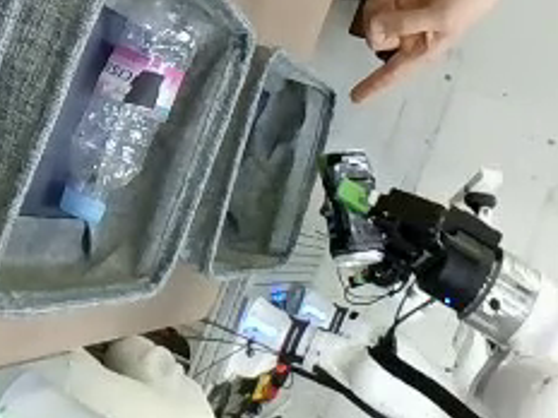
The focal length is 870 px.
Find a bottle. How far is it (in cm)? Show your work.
Location: (147, 63)
Opposite edges: (78, 216), (175, 7)
Size in the image = √((175 − 78)² + (216 − 7)²) = 230 px
True size ≈ 16.2 cm
Distance from the camera = focal length × true size ÷ size in the image = 870 × 16.2 ÷ 230 = 61.3 cm
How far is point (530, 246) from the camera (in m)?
3.458
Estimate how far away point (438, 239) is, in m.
0.812
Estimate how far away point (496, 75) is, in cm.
351.8
